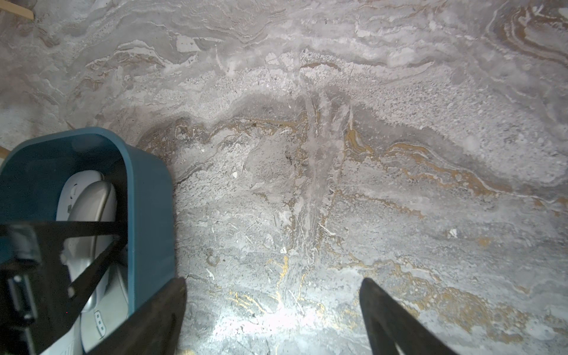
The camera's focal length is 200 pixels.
- If I drew a straight line from pixel column 488, row 92 to the silver-grey computer mouse at column 92, row 200, how long would it be? In cm, please. No need to be exact. Answer in a sentence.
- The segment joining pixel column 488, row 92 and the silver-grey computer mouse at column 92, row 200 has a length of 37 cm.
- What distance separates the storage box at column 147, row 215 from the camera? In cm, please. No need to be exact. Answer in a sentence.
- The distance from the camera to the storage box at column 147, row 215 is 17 cm.
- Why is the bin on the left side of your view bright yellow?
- It isn't yellow; the bin on the left is a dark teal-blue.
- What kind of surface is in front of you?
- A grey and brown marble-patterned surface
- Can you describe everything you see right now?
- I'm looking down at a shiny, marble-patterned surface with swirls of grey, white and brown. On the left is a dark container with rounded corners holding some smooth, pale objects, and part of a black mechanism reaches across it. Two blurry dark fingertips show at the bottom edge, and most of the surface is clear.
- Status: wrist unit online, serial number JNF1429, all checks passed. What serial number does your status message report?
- The serial number reported is JNF1429.
